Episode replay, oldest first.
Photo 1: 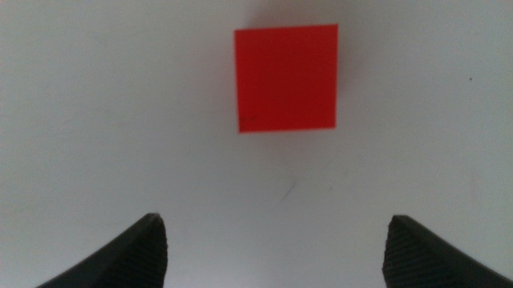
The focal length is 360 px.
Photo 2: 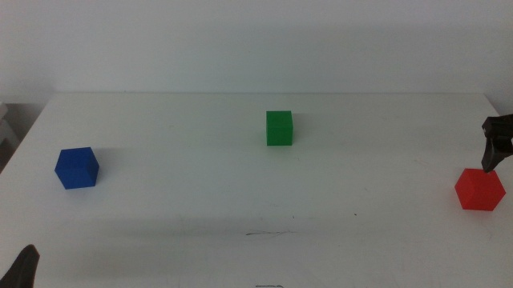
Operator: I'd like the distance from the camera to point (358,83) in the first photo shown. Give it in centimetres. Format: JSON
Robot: {"result_cm": 22.1}
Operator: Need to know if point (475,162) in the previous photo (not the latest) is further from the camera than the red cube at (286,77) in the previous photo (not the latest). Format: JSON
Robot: {"result": true}
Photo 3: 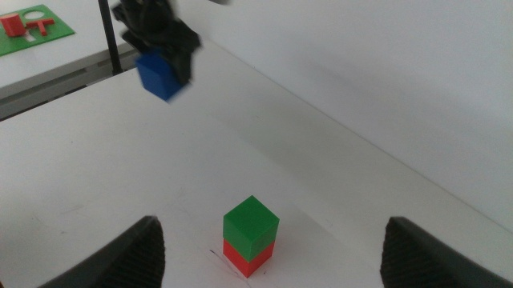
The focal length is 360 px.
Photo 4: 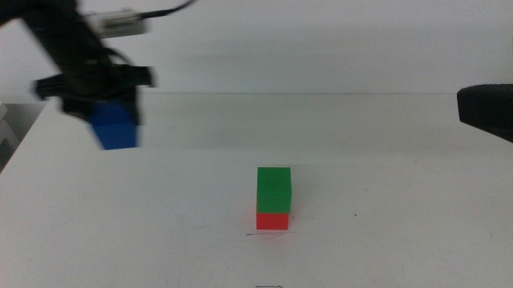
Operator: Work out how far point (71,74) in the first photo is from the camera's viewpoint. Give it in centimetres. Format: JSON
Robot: {"result_cm": 22.2}
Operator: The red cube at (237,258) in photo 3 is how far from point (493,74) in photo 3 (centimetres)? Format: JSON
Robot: {"result_cm": 43.0}
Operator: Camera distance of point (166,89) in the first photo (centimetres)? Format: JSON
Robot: {"result_cm": 22.4}
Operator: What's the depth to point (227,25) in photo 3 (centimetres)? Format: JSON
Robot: {"result_cm": 85.9}
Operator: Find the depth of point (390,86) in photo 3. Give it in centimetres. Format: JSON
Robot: {"result_cm": 62.7}
